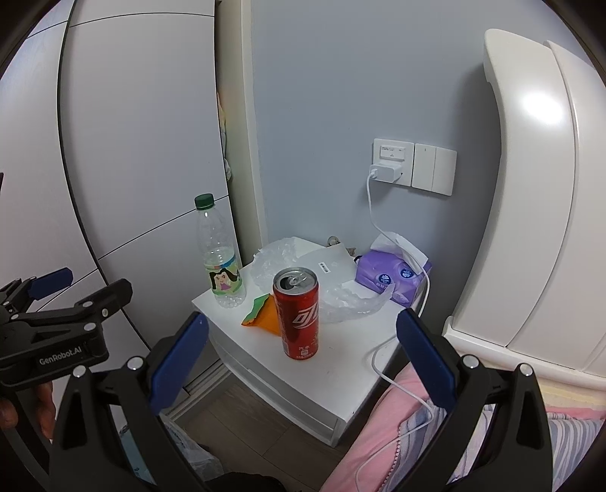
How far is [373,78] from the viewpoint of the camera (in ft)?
1.13

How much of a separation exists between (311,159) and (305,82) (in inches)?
7.53

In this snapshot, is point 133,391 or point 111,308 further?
point 111,308

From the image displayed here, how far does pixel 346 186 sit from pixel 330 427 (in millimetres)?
494

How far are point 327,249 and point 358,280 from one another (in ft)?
0.33

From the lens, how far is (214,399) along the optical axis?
27.78 inches

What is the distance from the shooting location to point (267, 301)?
418 mm

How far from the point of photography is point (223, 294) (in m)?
0.41

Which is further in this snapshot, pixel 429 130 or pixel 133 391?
pixel 429 130

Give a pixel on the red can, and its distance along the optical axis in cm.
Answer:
(299, 314), 27.2 cm

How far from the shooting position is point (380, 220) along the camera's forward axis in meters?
0.49

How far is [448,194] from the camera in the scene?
361 millimetres

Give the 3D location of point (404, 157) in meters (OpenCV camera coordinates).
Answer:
(0.195, -0.177, 0.384)

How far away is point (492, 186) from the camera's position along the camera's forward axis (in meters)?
0.30

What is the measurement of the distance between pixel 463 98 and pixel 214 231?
49.1cm

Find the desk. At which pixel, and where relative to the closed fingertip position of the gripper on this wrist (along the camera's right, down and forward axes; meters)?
[333, 375], offset (0.047, 0.145, 0.175)

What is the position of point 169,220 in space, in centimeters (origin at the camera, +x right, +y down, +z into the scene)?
(-31.7, -7.3, 49.5)

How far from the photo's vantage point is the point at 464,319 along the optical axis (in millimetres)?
284
